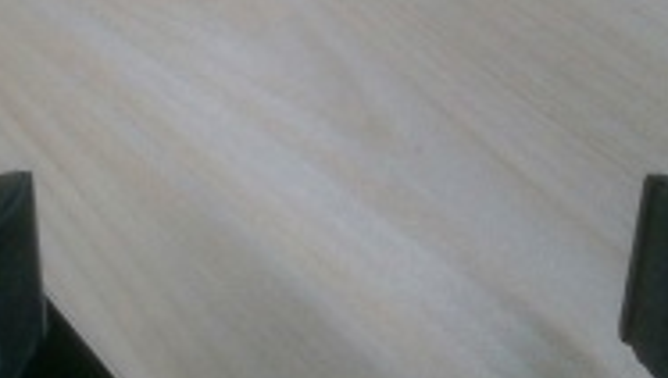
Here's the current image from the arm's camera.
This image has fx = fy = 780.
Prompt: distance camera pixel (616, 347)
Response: 4.9 in.

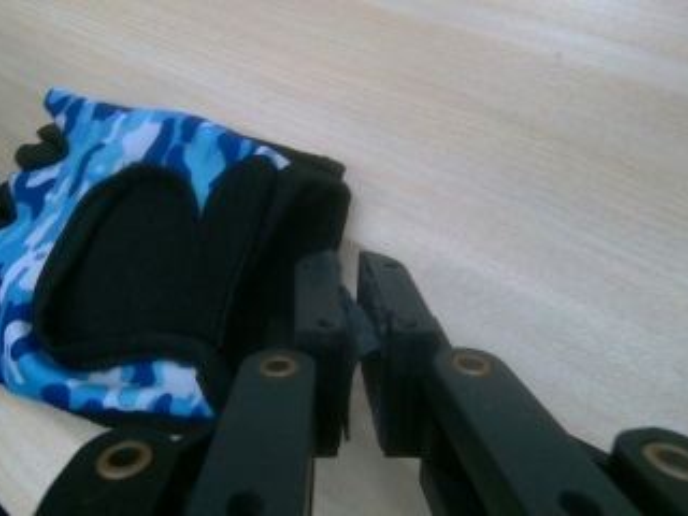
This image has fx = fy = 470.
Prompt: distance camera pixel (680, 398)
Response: 4.3 in.

